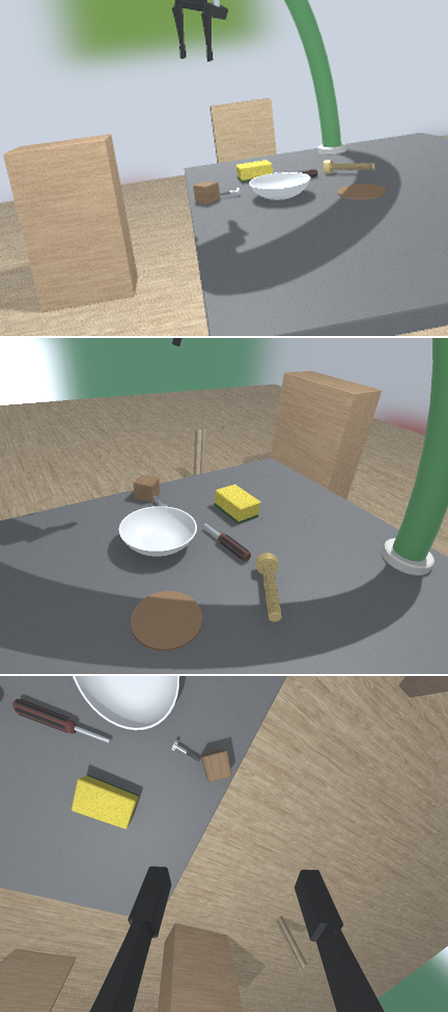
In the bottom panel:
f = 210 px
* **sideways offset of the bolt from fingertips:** 7.9 cm to the left
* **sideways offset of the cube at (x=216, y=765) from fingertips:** 2.2 cm to the left
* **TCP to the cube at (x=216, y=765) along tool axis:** 28.8 cm
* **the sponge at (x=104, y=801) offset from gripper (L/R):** 21.3 cm to the left
